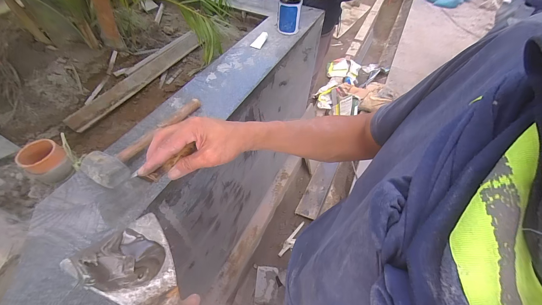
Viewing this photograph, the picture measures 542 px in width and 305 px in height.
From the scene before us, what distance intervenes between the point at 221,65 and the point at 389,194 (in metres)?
0.850

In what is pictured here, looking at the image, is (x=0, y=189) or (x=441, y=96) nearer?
(x=441, y=96)

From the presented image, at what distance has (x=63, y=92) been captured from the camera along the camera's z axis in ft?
2.758

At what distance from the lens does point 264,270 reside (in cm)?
156.7

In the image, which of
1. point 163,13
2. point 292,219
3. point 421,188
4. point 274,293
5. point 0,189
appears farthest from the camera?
point 292,219

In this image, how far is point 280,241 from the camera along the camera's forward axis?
1712mm

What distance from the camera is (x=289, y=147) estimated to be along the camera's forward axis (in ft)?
1.262

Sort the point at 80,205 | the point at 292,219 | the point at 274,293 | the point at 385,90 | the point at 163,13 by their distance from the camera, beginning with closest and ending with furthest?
the point at 80,205 → the point at 163,13 → the point at 274,293 → the point at 292,219 → the point at 385,90

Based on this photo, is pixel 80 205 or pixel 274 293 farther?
pixel 274 293

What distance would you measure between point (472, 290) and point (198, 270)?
1372 mm

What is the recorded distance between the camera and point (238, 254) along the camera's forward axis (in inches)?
55.40

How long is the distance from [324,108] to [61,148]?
2043 mm

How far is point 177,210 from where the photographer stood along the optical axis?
25.41 inches

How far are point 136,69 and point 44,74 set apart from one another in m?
0.313

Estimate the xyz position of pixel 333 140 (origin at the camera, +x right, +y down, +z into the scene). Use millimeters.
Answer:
(106, -20, 396)

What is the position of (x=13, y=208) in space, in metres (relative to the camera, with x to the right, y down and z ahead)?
(-0.653, 0.143, 0.588)

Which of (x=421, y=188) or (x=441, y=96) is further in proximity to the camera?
(x=441, y=96)

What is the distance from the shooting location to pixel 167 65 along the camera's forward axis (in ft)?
3.347

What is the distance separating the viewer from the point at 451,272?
0.324 ft

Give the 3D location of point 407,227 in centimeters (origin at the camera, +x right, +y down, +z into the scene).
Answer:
(8.3, 4.5, 14.1)

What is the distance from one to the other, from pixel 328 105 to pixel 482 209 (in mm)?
2296

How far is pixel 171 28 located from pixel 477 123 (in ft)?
4.841

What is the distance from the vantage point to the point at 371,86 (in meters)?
2.532
